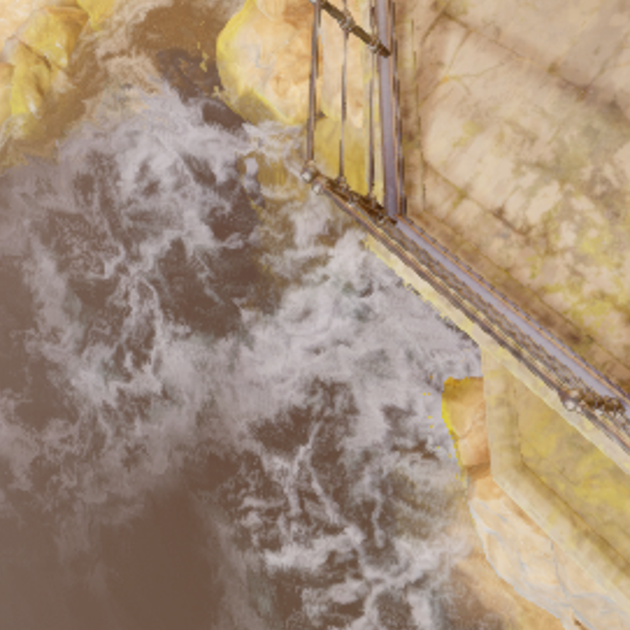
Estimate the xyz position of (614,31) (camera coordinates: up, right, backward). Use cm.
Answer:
(185, 196, -443)

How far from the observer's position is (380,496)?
15.0 meters

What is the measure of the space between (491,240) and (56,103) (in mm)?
20367

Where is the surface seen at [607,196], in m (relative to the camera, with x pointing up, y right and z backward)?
(0.73, 1.80, -4.34)

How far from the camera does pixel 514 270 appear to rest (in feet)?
15.2

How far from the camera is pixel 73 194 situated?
72.7ft

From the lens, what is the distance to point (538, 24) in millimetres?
4753

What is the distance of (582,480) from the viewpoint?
31.5ft

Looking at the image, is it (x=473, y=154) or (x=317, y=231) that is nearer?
(x=473, y=154)

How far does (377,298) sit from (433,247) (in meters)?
10.5

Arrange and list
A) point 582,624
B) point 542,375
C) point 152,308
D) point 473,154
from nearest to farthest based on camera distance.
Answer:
point 542,375, point 473,154, point 582,624, point 152,308

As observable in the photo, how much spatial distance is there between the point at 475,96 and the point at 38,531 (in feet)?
60.2

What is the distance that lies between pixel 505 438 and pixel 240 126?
11.6 m

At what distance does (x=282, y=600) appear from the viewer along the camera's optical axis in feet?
52.3

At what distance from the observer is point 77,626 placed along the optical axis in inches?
748

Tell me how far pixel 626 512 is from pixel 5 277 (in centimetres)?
1921

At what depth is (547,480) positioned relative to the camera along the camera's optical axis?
9.85m

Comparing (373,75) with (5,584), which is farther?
(5,584)

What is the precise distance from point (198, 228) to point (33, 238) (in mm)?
6476

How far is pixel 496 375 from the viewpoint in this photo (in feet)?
34.0

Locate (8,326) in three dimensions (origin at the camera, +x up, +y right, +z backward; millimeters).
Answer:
(-64, -8512, -22651)

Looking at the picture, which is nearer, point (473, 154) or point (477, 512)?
point (473, 154)

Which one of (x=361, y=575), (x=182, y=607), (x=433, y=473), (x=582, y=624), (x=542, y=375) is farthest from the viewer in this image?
(x=182, y=607)
